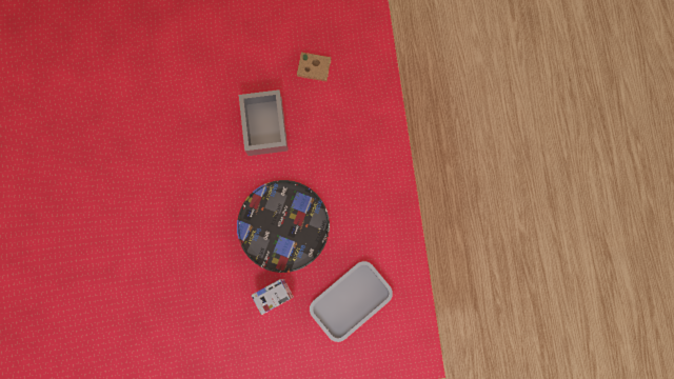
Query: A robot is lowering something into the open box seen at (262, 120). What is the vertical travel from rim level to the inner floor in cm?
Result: 4.2
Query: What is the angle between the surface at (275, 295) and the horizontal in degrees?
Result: 0
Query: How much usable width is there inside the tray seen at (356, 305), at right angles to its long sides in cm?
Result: 8.0
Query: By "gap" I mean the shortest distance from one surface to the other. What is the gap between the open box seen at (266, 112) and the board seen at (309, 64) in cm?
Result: 5.4
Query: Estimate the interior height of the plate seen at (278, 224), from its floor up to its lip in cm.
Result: 1.1
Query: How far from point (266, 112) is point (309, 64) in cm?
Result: 13.0
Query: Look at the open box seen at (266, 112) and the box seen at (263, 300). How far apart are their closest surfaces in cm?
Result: 25.3
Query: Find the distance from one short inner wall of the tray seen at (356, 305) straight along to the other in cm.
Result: 13.7
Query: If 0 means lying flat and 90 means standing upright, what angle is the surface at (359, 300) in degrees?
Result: 0
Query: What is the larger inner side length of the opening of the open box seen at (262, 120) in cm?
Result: 9.5
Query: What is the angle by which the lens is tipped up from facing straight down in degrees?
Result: 8
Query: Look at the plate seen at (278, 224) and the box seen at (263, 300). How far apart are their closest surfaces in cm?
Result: 1.2
